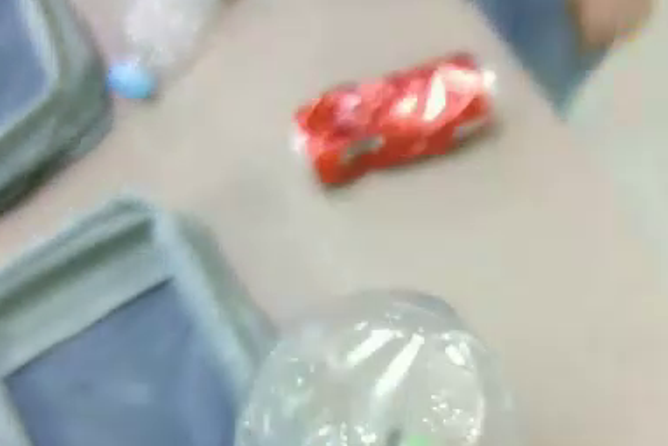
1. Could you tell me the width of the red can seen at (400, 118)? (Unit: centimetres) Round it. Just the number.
6
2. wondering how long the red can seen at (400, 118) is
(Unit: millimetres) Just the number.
122
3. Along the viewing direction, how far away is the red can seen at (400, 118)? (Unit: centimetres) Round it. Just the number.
38
